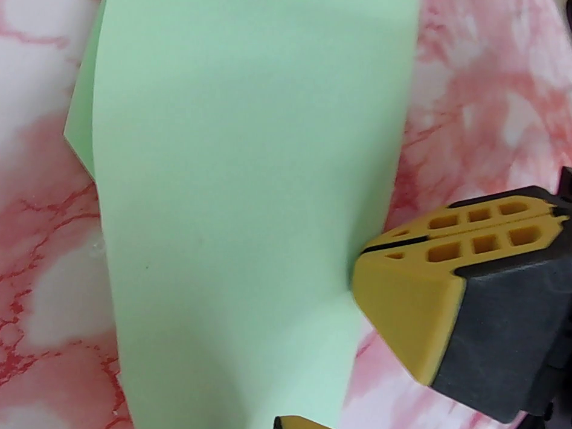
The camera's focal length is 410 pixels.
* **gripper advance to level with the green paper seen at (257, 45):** 4.5 cm
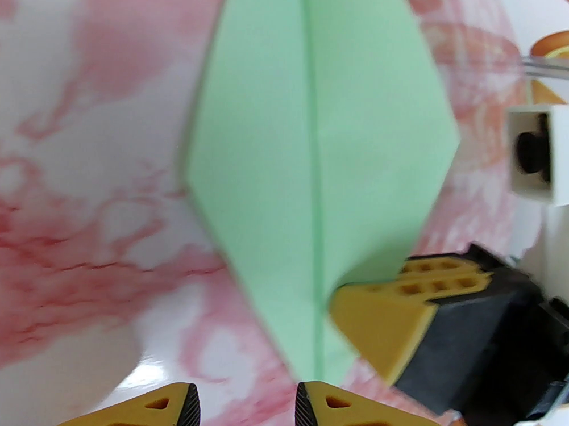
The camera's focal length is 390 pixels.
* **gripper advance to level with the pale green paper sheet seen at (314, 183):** 6.0 cm
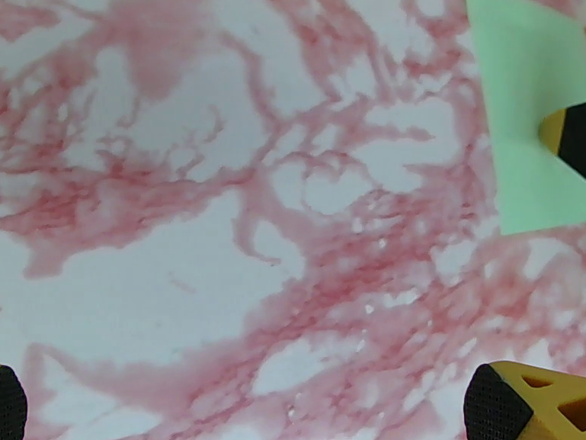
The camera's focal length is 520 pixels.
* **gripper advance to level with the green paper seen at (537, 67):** 28.4 cm
